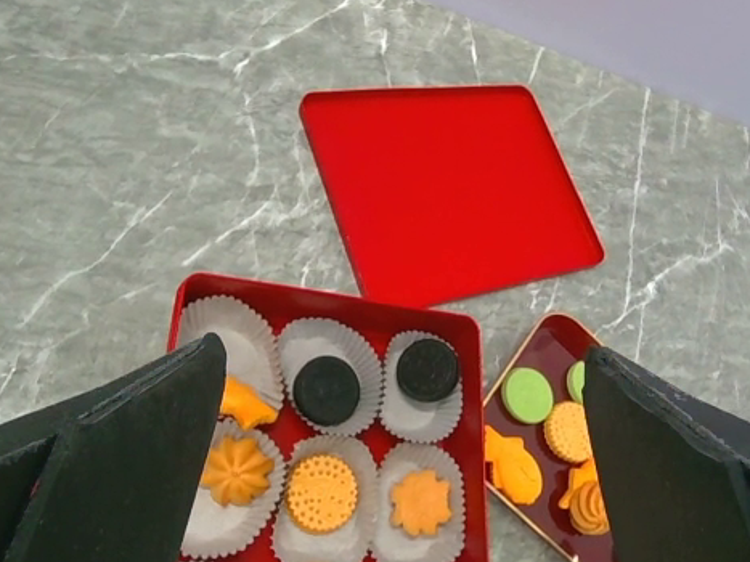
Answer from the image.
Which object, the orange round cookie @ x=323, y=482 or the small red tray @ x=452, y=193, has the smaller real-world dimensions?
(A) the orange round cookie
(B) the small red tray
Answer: (A) the orange round cookie
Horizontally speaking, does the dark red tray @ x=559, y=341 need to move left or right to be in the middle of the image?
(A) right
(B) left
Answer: (B) left
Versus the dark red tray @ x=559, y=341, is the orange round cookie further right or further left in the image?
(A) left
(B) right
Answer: (A) left
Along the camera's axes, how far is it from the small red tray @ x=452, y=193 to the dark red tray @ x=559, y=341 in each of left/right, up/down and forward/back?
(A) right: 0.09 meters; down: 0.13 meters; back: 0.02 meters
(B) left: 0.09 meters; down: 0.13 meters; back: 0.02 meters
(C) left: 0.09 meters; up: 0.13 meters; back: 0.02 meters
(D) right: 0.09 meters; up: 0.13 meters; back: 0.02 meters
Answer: (A) right: 0.09 meters; down: 0.13 meters; back: 0.02 meters
